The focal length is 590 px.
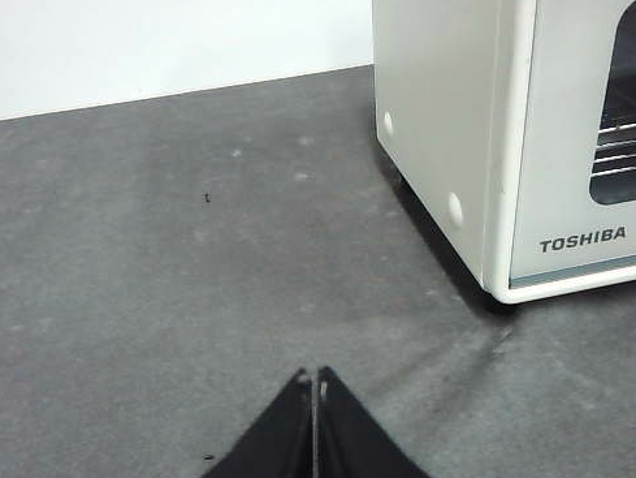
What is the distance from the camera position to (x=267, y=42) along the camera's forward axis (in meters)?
0.687

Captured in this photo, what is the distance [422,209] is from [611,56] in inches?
8.08

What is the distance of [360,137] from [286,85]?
188 mm

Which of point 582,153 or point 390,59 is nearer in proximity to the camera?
point 582,153

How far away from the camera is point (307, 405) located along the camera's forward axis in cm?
10.0

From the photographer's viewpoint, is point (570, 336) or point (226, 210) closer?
point (570, 336)

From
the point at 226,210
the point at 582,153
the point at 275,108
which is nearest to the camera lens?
the point at 582,153

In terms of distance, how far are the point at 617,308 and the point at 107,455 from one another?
0.263 metres

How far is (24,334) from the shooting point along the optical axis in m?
0.342

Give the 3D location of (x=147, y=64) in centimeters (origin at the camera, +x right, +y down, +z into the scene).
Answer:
(-19.4, -19.8, 67.5)

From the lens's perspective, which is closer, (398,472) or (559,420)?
(398,472)

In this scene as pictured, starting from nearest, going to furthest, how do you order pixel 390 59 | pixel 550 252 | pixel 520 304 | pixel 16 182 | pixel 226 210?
pixel 550 252
pixel 520 304
pixel 390 59
pixel 226 210
pixel 16 182

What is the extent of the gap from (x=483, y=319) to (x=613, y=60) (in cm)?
14.4

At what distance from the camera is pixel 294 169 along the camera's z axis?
1.634 feet

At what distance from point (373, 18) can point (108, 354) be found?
0.270 m

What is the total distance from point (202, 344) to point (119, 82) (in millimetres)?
461

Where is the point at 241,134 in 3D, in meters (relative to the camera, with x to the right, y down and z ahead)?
(-0.075, -0.102, 0.576)

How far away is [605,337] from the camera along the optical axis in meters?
0.295

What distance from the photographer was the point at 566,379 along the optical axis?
27.5 centimetres

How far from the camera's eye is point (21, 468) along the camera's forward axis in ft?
0.857

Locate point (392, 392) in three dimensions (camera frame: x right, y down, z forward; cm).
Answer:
(3.5, 7.3, 27.9)

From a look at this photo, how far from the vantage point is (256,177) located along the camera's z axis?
1.609 feet

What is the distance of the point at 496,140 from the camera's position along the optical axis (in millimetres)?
243
